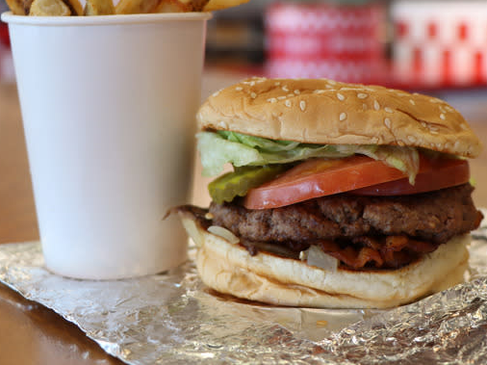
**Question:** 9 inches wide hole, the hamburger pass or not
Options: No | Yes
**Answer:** Yes

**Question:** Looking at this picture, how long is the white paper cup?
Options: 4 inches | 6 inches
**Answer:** 4 inches

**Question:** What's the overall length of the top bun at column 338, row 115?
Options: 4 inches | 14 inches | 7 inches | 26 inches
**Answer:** 4 inches

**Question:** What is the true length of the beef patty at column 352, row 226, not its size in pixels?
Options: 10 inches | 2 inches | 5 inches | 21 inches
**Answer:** 5 inches

